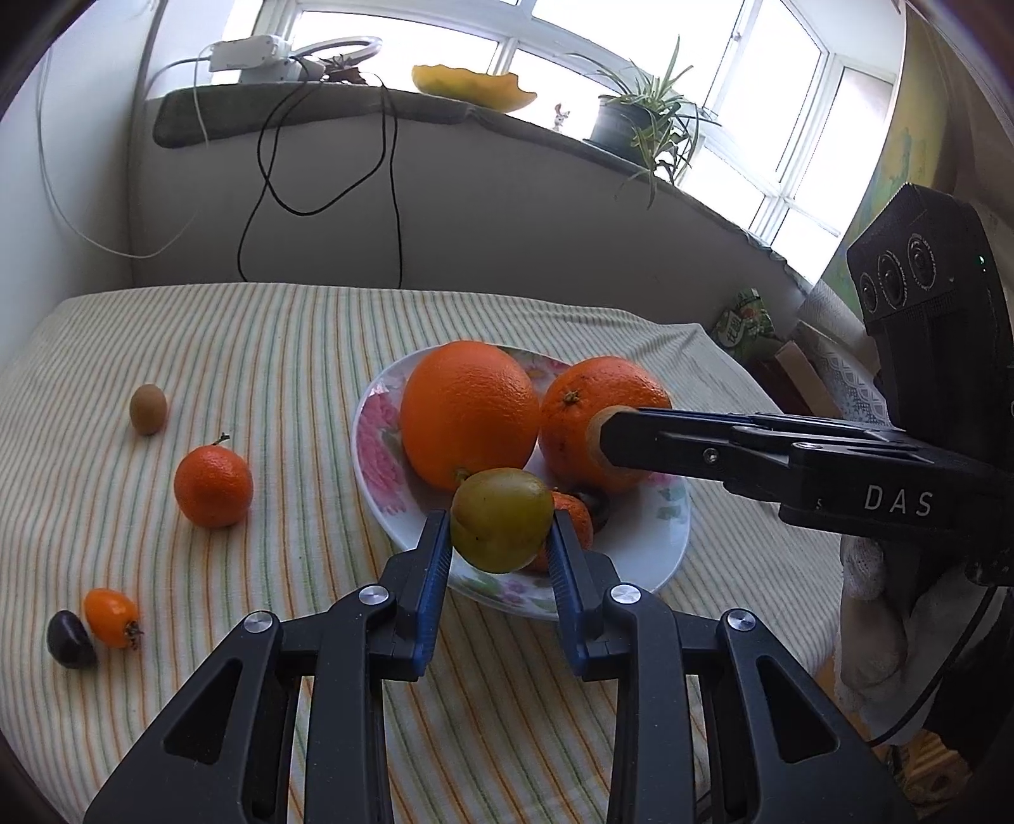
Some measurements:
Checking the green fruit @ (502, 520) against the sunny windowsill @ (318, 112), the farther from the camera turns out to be the sunny windowsill.
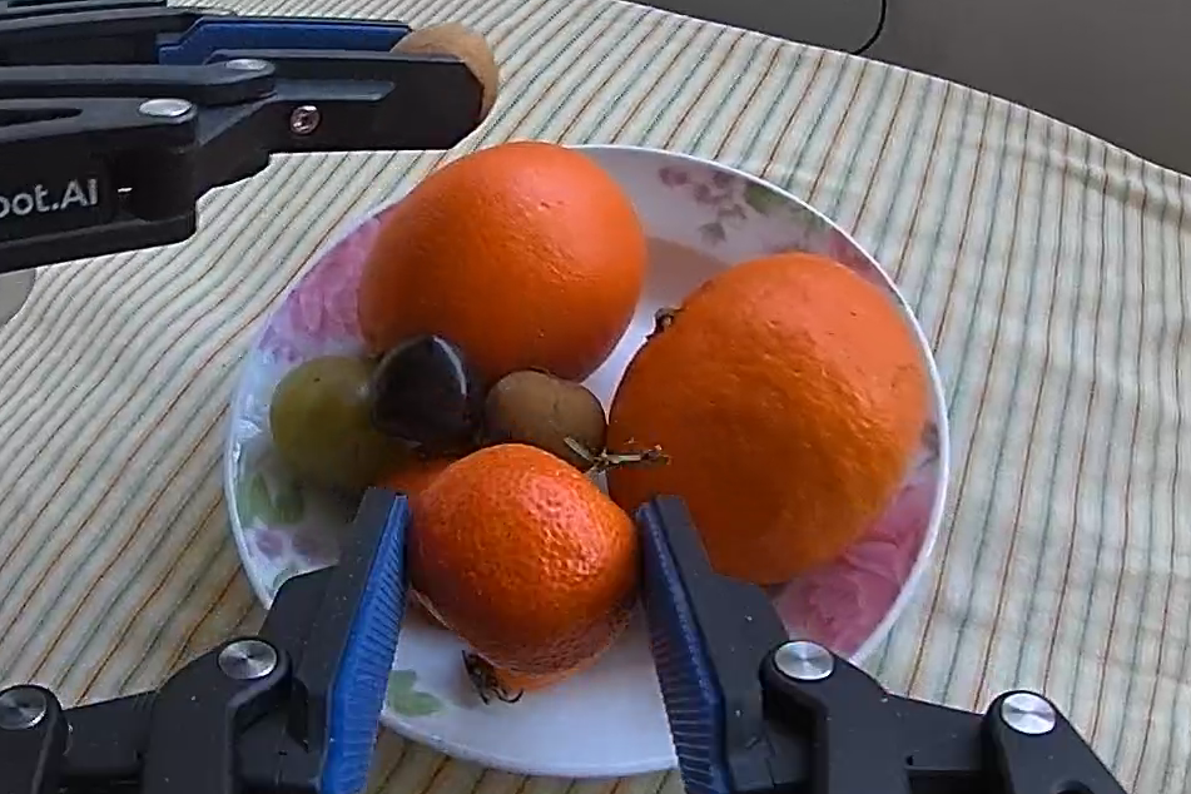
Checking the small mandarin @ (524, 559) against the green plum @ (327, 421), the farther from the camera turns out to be the green plum.
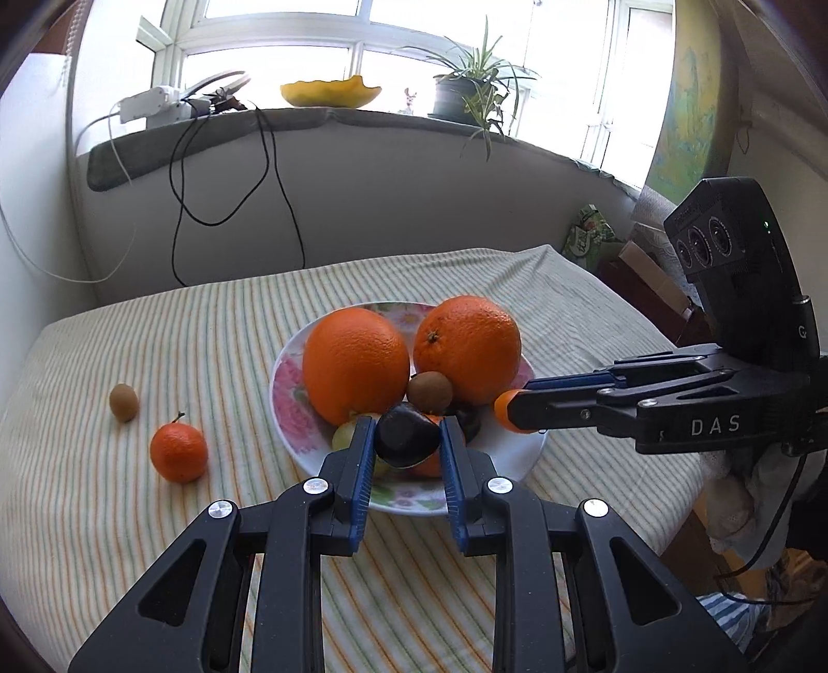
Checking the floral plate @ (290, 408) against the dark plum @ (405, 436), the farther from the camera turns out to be the floral plate.
